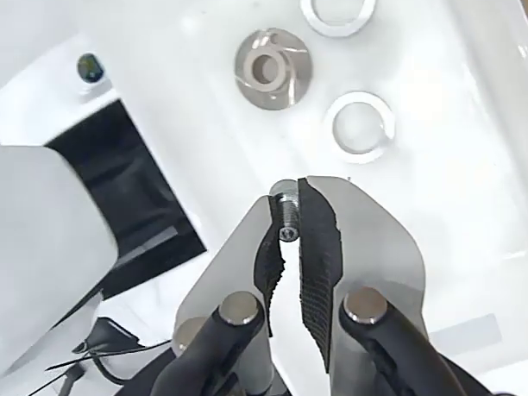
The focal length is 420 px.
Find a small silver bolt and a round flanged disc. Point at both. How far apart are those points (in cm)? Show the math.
Small silver bolt: at (284, 215), depth ≈ 12.7 cm
Round flanged disc: at (274, 71), depth ≈ 28.1 cm
Gap in the image plane ≈ 9.7 cm
Depth gap = 28.1 - 12.7 = 15.4 cm
Total distance = √(gap in the image plane² + depth gap²) = √(9.7² + 15.4²) = 18.2 cm
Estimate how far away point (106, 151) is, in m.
0.767
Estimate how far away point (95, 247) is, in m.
0.397
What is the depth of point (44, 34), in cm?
102.3
